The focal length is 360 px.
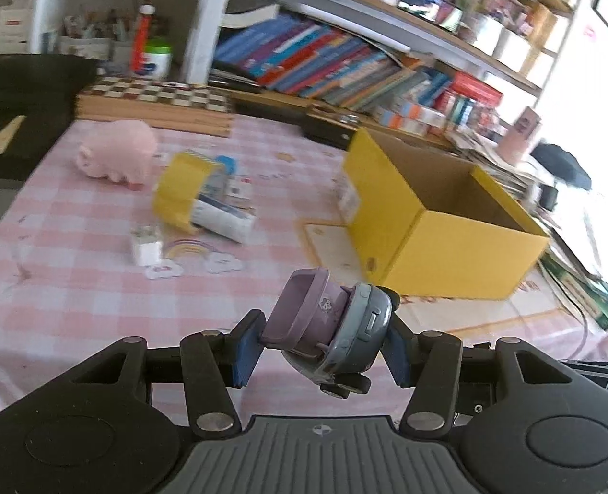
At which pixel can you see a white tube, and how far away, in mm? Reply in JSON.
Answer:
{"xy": [223, 218], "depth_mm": 376}

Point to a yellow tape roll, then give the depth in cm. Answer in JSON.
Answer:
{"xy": [177, 192], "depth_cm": 32.7}

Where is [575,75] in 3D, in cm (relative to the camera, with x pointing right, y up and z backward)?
(124.2, 77.8, -115.1)

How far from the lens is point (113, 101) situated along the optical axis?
509 mm

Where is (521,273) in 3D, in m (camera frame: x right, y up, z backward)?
(0.308, -0.040, -0.442)

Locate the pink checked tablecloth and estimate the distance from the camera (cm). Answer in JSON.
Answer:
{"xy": [69, 259], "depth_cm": 29.7}

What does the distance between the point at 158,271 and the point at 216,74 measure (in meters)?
0.545

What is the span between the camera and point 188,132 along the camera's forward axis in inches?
22.87

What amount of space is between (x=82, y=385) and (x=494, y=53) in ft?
3.399

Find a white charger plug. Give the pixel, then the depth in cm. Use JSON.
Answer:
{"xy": [146, 247], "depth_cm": 31.5}

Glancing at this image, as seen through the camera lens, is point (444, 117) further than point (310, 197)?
Yes

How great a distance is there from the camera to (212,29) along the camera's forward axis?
1.961ft

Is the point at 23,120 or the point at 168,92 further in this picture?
the point at 168,92

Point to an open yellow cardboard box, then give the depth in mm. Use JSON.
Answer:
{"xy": [453, 244], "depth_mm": 371}

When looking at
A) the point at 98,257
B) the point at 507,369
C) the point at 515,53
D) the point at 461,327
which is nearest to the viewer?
the point at 507,369

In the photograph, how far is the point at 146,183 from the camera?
431 mm

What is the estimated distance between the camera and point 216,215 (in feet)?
1.228

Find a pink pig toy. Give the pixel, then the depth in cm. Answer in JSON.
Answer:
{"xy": [117, 153], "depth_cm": 37.6}

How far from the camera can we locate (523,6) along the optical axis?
28.38 inches

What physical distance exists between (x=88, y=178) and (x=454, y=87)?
3.111 feet

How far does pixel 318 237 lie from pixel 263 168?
0.561ft

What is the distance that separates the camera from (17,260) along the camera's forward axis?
0.878 ft

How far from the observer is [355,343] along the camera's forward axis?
0.396 ft
